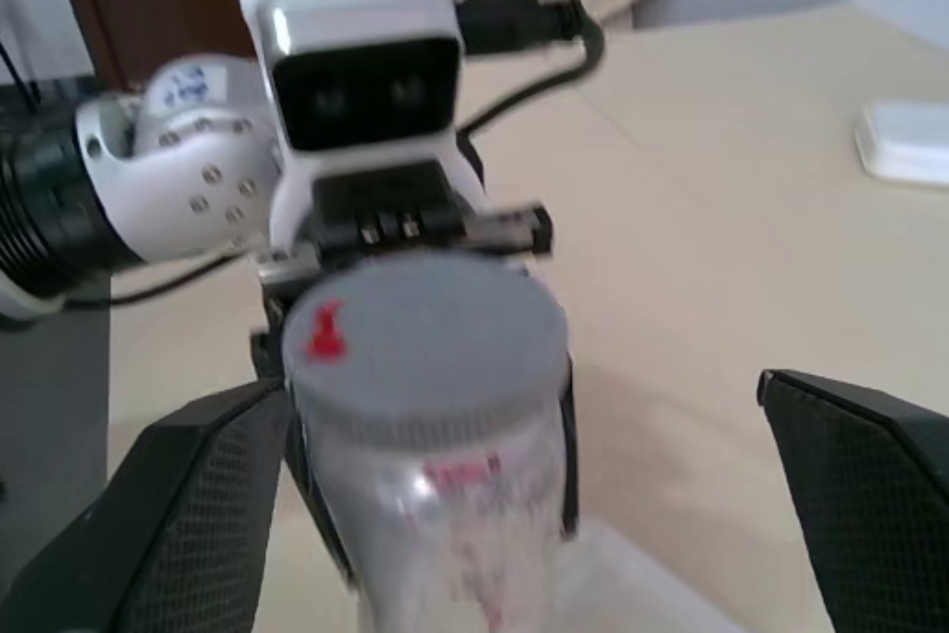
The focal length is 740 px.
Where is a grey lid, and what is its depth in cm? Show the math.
Pixel: (449, 349)
Opposite edges: (285, 350), (565, 350)
Size in the image = 565 − 285 = 280 px
True size ≈ 4.2 cm
Depth = focal length × true size / size in the image = 740 × 4.2 / 280 = 11.1 cm
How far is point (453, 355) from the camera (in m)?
0.11
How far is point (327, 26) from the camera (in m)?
0.15
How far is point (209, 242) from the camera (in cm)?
25.3
